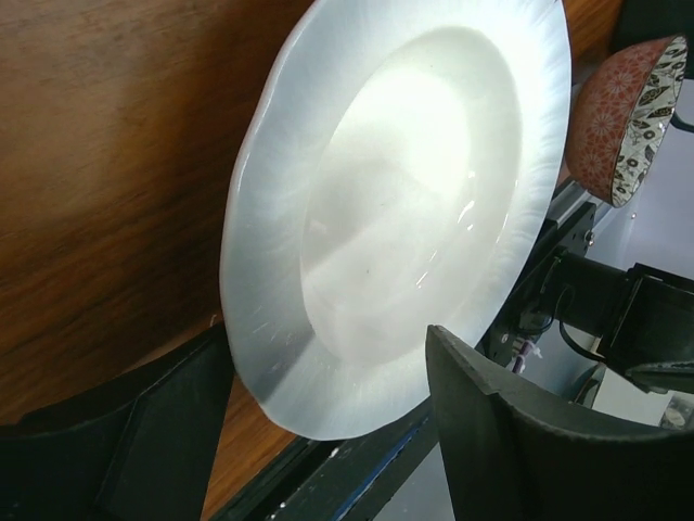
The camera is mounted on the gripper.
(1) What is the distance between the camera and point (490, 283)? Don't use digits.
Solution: Twenty-five centimetres
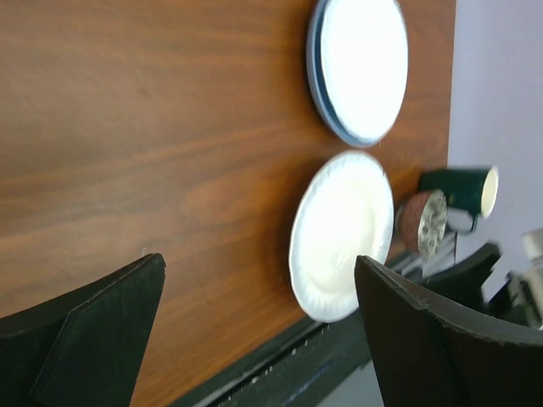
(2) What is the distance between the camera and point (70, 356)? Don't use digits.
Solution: Eight centimetres
